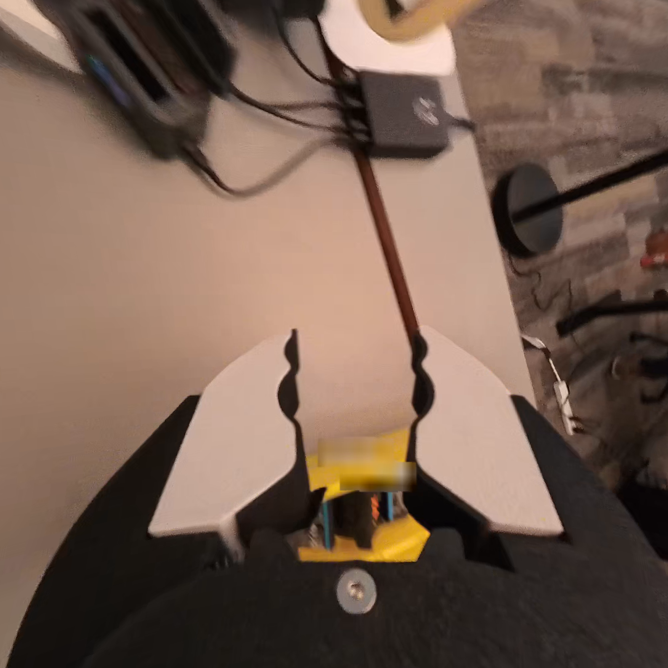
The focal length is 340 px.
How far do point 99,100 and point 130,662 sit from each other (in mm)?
330

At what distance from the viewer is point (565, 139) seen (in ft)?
5.302

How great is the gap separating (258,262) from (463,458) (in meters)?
0.262

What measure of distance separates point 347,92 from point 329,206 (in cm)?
11.5

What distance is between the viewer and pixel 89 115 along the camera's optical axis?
258 millimetres

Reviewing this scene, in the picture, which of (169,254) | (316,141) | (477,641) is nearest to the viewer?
(477,641)

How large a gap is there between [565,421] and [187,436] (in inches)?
73.69

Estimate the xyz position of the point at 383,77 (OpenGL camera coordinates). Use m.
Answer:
(0.049, 0.242, -0.334)

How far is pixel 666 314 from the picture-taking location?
2.009 metres

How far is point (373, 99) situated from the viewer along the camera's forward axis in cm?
32.7

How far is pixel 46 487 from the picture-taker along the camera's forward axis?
0.233 meters

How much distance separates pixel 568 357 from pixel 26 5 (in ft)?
6.266

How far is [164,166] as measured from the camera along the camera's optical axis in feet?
0.905

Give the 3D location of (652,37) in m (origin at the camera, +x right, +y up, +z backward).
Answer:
(1.943, 1.796, -2.043)

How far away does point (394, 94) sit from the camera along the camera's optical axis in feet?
1.107

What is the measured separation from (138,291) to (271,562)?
0.847 ft

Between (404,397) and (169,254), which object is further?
(404,397)

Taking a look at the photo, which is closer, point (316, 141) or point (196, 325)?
point (196, 325)

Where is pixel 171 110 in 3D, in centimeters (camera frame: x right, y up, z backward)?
(-10.3, 14.2, -23.3)

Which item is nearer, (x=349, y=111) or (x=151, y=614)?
(x=151, y=614)

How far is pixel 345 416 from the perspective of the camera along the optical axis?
0.326 meters

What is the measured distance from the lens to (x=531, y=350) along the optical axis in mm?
1454

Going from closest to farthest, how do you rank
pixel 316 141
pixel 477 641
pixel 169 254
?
pixel 477 641 < pixel 169 254 < pixel 316 141
